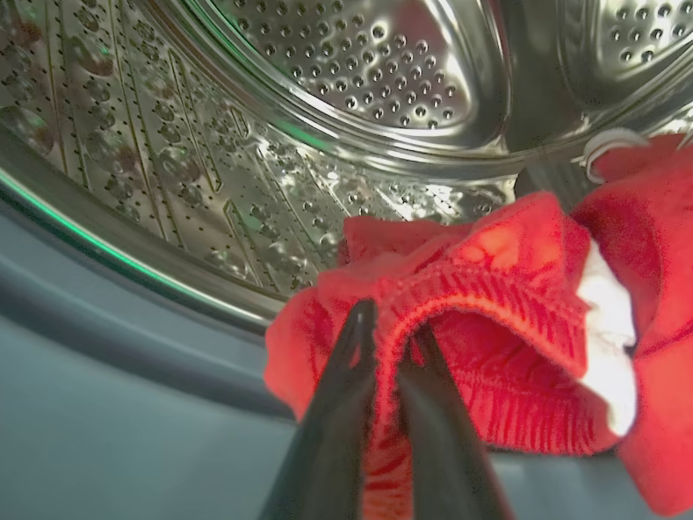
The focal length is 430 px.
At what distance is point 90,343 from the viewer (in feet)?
0.44

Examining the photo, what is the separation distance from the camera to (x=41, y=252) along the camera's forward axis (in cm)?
13.7

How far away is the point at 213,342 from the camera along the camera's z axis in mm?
160

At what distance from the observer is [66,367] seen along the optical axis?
124 millimetres

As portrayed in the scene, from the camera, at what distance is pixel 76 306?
136 millimetres

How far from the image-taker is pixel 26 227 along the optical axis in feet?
0.45

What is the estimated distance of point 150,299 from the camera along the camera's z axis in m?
0.16

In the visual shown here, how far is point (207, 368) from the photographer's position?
0.15 meters

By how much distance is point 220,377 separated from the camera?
151 millimetres
